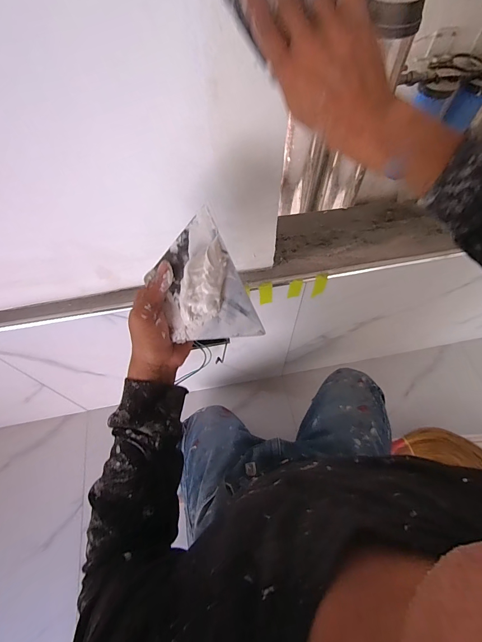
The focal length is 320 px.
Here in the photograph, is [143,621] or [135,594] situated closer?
[143,621]

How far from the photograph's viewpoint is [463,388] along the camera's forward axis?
40.85 inches

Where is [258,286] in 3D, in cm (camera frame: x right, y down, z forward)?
(3.3, -6.5, 59.2)

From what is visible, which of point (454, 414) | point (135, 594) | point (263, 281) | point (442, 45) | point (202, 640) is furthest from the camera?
point (442, 45)

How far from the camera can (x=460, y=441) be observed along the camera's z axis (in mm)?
907

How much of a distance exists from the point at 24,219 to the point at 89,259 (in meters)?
0.101

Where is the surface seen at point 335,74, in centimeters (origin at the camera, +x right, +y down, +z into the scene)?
(7.3, -19.0, 24.5)

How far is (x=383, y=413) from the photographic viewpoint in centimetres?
73.1

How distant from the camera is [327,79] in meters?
0.248

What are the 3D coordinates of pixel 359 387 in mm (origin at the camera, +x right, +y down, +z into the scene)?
(282, 157, 755)

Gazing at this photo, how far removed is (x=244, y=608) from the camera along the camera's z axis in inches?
7.34

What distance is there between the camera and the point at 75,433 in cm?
104.2

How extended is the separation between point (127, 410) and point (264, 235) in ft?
1.111

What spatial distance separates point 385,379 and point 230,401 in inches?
19.84

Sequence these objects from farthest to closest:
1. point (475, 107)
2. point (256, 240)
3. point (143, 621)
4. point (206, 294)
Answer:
1. point (475, 107)
2. point (256, 240)
3. point (206, 294)
4. point (143, 621)

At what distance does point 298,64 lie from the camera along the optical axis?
0.811ft

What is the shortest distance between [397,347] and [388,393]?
206mm

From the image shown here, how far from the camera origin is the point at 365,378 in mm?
784

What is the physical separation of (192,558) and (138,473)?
0.112 m

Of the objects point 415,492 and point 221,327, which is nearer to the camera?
point 415,492

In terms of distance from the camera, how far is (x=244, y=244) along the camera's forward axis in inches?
21.05

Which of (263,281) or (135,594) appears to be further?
(263,281)

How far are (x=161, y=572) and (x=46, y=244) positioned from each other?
47.2 cm
